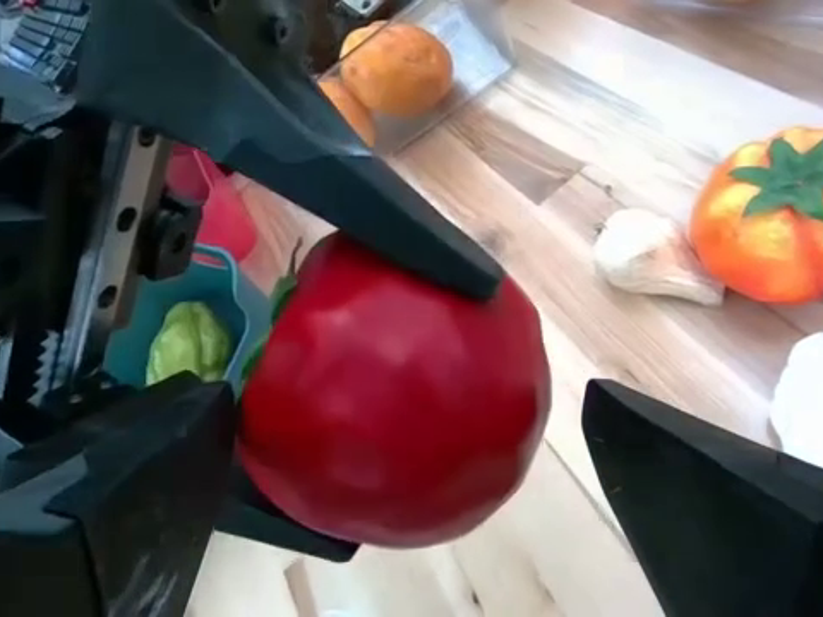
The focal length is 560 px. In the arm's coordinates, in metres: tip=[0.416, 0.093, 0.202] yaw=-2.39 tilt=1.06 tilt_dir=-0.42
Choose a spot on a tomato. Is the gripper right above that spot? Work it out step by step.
Tomato: pixel (393, 403)
Going straight down, the gripper lands at: (411, 408)
Offset right in the image ≈ 0.005 m, ignoring height (the point only appears left of the landing spot because of the viewpoint)
Offset up in the image ≈ -0.006 m
Image right, in the arm's axes = (cos(yaw), sin(yaw)) = (cos(-2.39), sin(-2.39)) = (-0.731, -0.683)
Image up, in the arm's axes = (-sin(yaw), cos(yaw)) = (0.683, -0.731)
Move = offset right × image right + offset up × image up = 0.005 × (-0.731, -0.683) + (-0.006) × (0.683, -0.731) = (-0.008, 0.001) m
New position = tip + move = (0.416, 0.093) + (-0.008, 0.001) = (0.408, 0.094) m
Distance to move = √((-0.008)² + 0.001²) = 0.008 m
Lined up (within 0.02 m)? 0.008 < 0.02, so yes
